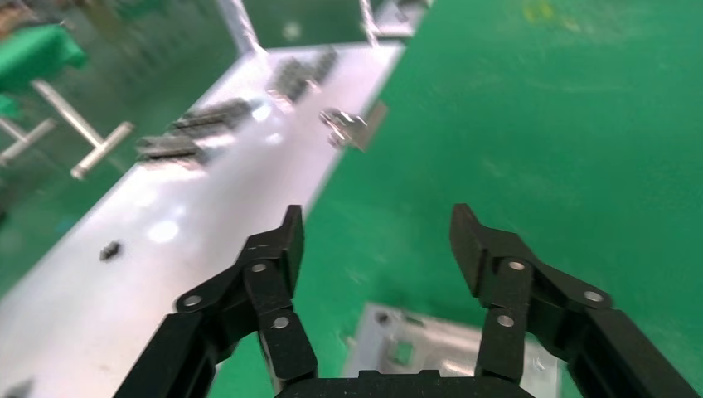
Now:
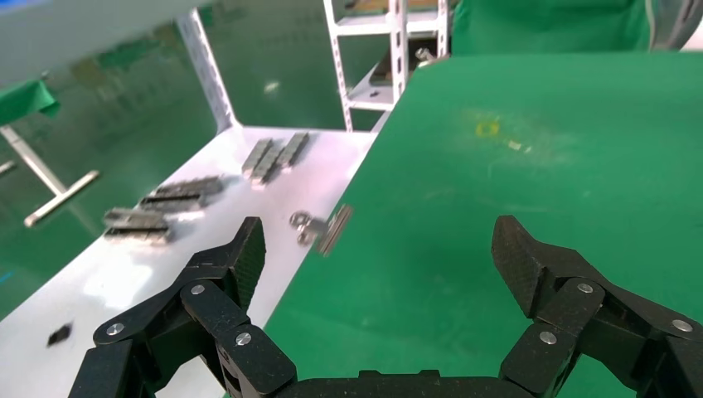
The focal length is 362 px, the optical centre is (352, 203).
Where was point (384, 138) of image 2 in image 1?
[421, 36]
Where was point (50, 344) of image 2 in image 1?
[103, 259]
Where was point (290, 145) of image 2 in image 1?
[315, 63]
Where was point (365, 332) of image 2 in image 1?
[409, 218]
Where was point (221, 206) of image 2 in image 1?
[249, 127]
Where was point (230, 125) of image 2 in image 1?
[251, 48]
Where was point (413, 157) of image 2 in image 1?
[453, 49]
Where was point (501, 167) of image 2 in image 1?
[556, 49]
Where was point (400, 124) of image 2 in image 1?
[437, 19]
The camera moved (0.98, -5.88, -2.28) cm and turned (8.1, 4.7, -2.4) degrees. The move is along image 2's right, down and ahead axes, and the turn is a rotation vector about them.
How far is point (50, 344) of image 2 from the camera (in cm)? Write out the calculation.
In image 1: (103, 259)
Lens distortion: small
Corrected for the turn = (103, 259) rotated by (-8.1, -4.7, 2.4) degrees = (44, 306)
Disparity in y = 306 − 344 = -38 px
Pixels from centre = 306 − 203 = 103 px
Depth = (focal length × move down − pixels from centre × move ahead) / disparity = (362 × (-5.88) − 103 × (-2.28)) / (-38) = (-2128.56 − (-234.84)) / (-38) = -1893.72 / (-38) = 49.8 cm
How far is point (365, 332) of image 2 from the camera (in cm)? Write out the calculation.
In image 1: (409, 218)
Lens distortion: small
Corrected for the turn = (409, 218) rotated by (-8.1, -4.7, 2.4) degrees = (378, 271)
Disparity in y = 271 − 332 = -61 px
Pixels from centre = 271 − 203 = 68 px
Depth = (focal length × move down − pixels from centre × move ahead) / disparity = (362 × (-5.88) − 68 × (-2.28)) / (-61) = (-2128.56 − (-155.04)) / (-61) = -1973.52 / (-61) = 32.4 cm
